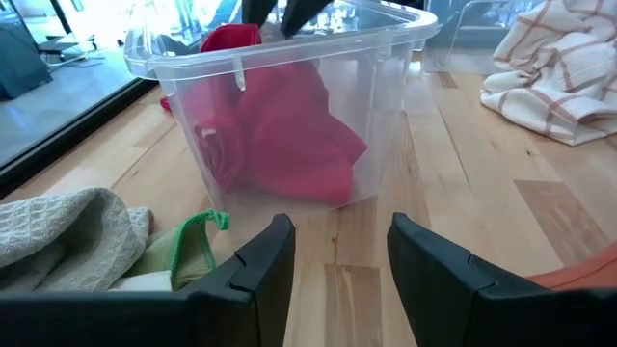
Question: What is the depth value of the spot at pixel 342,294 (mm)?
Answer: 210 mm.

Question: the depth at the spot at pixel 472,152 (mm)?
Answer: It's about 325 mm away.

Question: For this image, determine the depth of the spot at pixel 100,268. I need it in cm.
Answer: About 17.5 cm from the camera.

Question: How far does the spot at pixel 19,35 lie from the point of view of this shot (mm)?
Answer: The depth is 3098 mm.

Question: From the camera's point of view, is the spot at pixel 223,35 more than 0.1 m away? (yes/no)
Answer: Yes.

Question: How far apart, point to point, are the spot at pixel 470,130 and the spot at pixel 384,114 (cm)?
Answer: Just about 19.2 cm.

